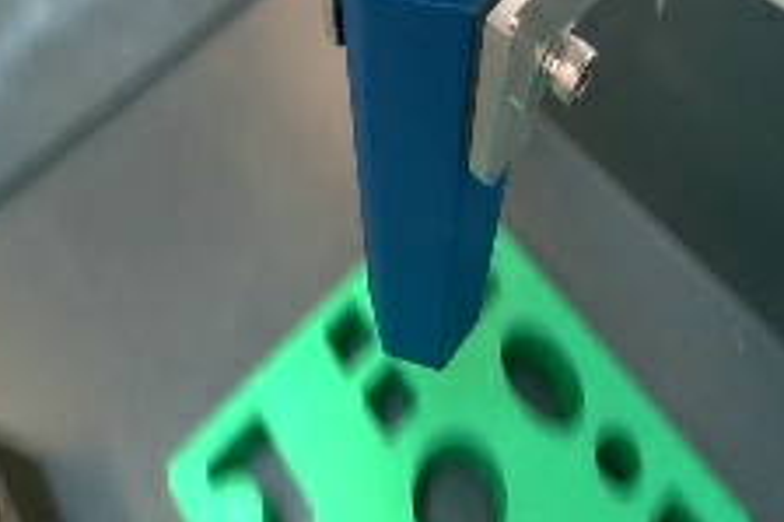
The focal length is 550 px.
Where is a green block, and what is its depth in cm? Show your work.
Location: (600, 516)
Edges: (194, 436), (680, 436)
Size in pixels = 680 - 194 = 486 px
True size ≈ 28.1 cm
Depth = focal length * true size / size in pixels = 550 * 28.1 / 486 = 31.8 cm
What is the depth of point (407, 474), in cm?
30.7
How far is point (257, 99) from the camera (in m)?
0.488
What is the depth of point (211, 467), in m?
0.315
